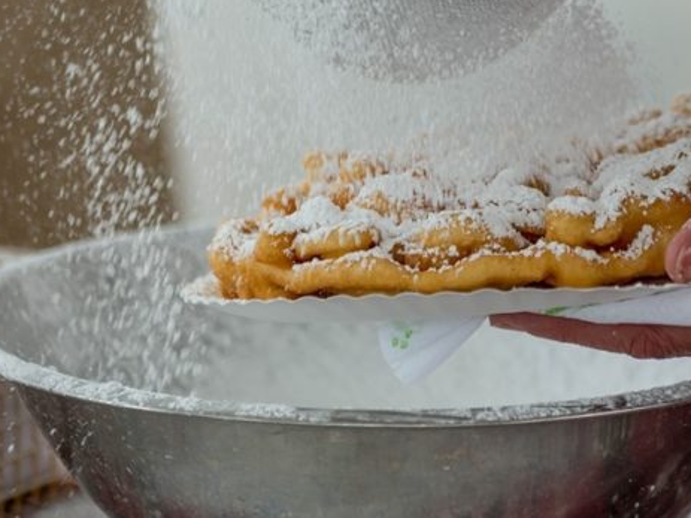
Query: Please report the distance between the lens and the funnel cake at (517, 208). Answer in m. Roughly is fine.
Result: The funnel cake at (517, 208) appears at a camera distance of 0.94 metres.
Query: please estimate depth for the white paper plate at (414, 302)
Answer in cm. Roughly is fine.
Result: The distance between the lens and the white paper plate at (414, 302) is 91 centimetres.
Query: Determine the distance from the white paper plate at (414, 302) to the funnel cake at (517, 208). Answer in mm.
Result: Going straight from the white paper plate at (414, 302) to the funnel cake at (517, 208) covers 56 millimetres.
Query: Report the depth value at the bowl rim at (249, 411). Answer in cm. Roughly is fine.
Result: The bowl rim at (249, 411) is at a depth of 85 centimetres.
